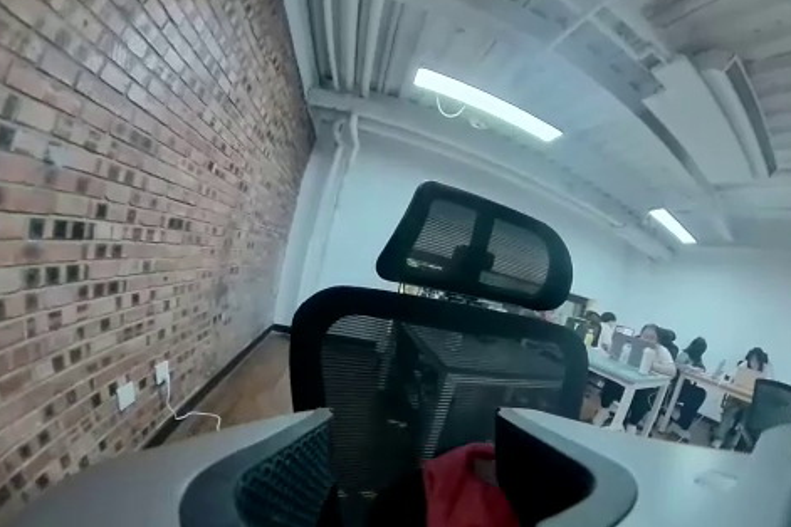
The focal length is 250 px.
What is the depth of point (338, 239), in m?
2.633
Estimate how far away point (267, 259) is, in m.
2.126
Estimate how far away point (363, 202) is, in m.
2.663
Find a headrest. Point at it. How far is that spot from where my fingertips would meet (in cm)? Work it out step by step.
Where the fingertips would meet: at (431, 406), depth ≈ 11.0 cm
Headrest: at (454, 240), depth ≈ 39.4 cm
Ahead = object depth − fingertip depth = 39.4 − 11.0 = 28.4 cm
Right of the fingertips ≈ 5.6 cm
Down from the fingertips ≈ -13.2 cm
Total distance = √(ahead² + right² + down²) = √(28.4² + 5.6² + (-13.2)²) = 31.8 cm
